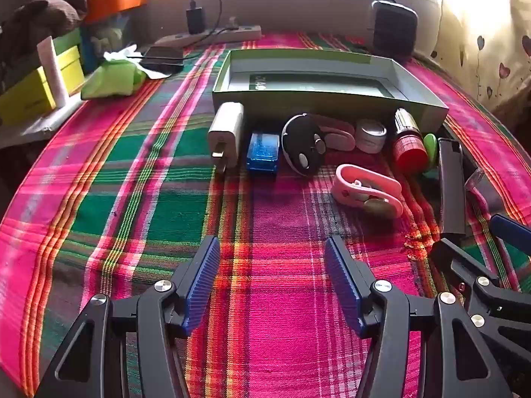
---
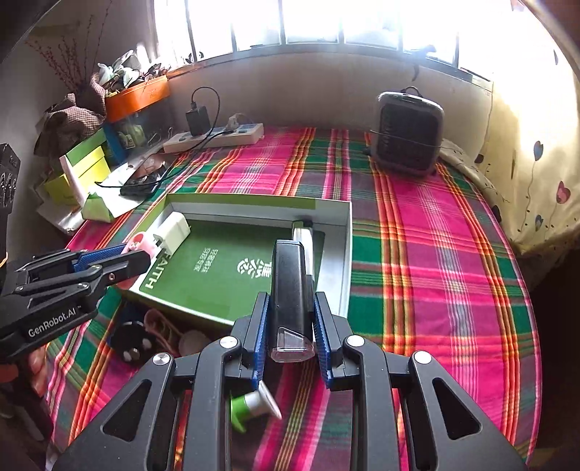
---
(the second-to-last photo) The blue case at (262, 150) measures 0.9 inches across.
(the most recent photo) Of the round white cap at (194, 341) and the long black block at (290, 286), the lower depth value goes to the long black block.
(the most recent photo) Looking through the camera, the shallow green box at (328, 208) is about 9.2 inches away.
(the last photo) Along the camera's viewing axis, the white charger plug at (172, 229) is 8.9 inches out.
